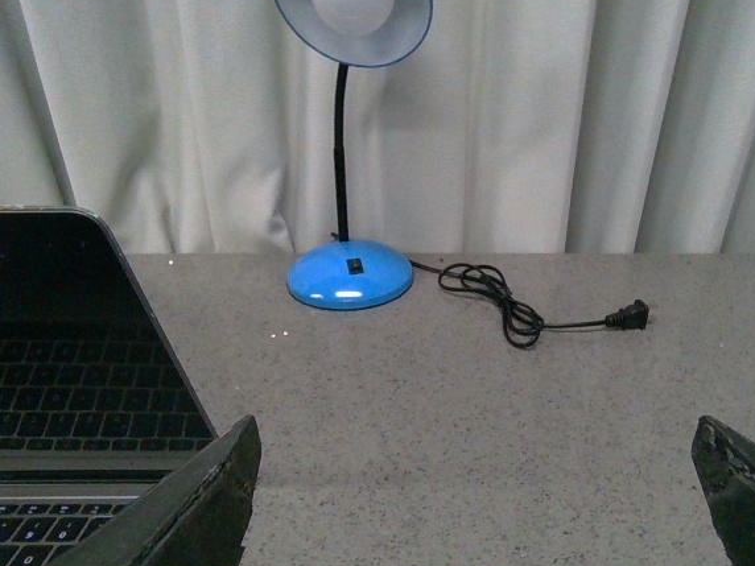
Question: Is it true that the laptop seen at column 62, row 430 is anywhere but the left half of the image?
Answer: no

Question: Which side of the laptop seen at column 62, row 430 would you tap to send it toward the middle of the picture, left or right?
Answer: left

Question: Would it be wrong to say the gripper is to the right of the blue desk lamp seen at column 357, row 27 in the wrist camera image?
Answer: no

